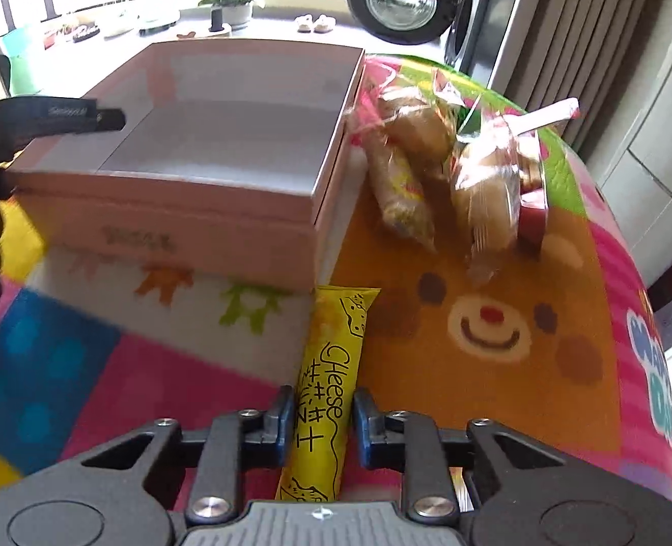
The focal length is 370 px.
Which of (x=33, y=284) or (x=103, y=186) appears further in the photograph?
(x=33, y=284)

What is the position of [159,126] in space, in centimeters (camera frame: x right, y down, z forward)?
(-15.4, -13.3, 29.3)

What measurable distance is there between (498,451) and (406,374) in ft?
0.380

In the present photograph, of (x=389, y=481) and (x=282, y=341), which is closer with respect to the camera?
(x=389, y=481)

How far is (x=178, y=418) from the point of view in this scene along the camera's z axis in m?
0.160

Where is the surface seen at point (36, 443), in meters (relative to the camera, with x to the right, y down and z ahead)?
(-0.155, 0.085, 0.136)

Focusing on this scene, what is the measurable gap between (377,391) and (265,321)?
6.8 centimetres

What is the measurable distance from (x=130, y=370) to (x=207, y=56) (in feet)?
0.868

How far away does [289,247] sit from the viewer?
17.7cm

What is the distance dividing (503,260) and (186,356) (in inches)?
7.89

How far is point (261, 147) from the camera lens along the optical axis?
11.13 inches

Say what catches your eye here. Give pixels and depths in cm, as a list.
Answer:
- play mat (496, 370): 19.0 cm

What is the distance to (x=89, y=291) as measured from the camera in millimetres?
195

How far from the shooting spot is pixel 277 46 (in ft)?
0.878

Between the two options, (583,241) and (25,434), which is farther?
(583,241)

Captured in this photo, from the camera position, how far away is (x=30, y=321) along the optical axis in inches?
6.97

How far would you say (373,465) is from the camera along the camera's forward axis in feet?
0.293

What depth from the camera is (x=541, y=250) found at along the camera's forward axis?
0.807 ft
